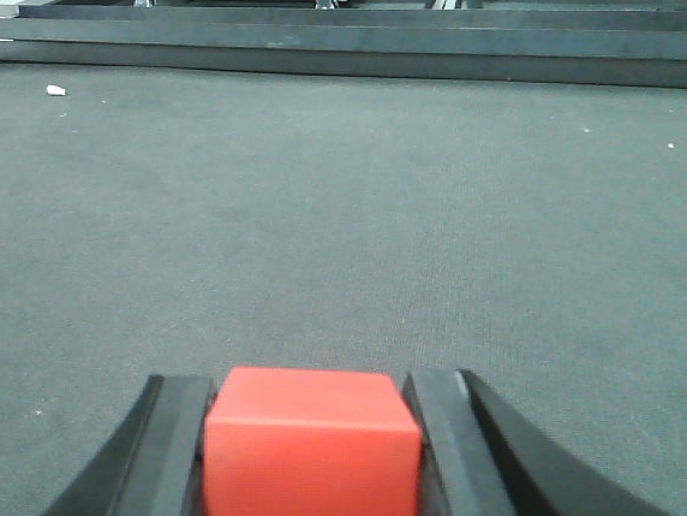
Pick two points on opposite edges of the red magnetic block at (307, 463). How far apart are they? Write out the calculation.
Real span ≈ 3.4 cm
Edge pixels: (204, 463), (418, 463)
Span in the image = 418 - 204 = 214 px
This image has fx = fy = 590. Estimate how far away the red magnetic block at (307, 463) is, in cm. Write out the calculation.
Distance = focal length * real span / span in the image = 590 * 3.4 / 214 = 9.4 cm
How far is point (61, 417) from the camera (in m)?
0.409
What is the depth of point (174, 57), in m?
1.055
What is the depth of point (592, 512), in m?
0.071
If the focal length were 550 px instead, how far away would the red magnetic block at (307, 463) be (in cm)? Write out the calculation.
Distance = focal length * real span / span in the image = 550 * 3.4 / 214 = 8.7 cm
